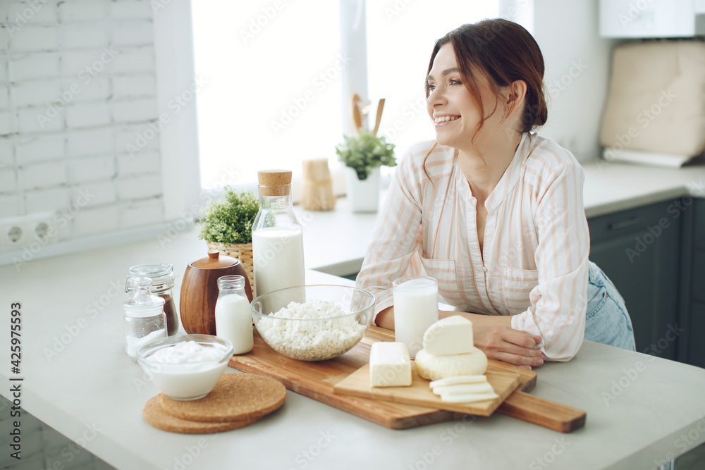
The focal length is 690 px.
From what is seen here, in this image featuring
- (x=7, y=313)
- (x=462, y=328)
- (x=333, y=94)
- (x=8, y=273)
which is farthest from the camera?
(x=333, y=94)

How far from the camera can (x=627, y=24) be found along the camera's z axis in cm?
336

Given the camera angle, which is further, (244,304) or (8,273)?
(8,273)

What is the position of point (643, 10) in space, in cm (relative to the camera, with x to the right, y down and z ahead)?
(137, -105, 324)

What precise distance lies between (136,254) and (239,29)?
0.94m

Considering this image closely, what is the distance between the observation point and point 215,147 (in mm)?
2516

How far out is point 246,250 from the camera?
1559 millimetres

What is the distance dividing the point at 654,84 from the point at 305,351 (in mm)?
2864

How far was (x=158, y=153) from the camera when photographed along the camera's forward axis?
2.23m

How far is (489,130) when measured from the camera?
147 cm

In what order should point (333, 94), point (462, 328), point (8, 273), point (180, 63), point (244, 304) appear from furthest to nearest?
point (333, 94) > point (180, 63) > point (8, 273) > point (244, 304) > point (462, 328)

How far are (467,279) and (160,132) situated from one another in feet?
3.89

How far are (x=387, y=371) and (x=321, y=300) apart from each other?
0.29 meters

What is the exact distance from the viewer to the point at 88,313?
1550 millimetres

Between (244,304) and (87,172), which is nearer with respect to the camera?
(244,304)

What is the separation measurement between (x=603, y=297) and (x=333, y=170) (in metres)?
1.52

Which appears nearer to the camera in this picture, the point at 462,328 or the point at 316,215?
the point at 462,328

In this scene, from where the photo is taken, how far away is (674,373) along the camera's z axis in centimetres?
117

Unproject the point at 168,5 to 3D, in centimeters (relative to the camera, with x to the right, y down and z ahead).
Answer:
(-60, -74, 223)

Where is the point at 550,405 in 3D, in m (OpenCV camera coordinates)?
(0.29, 0.25, 1.01)

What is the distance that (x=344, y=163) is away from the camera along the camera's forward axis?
2623 millimetres

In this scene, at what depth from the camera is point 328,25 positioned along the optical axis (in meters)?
2.78

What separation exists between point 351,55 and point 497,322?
5.79 ft
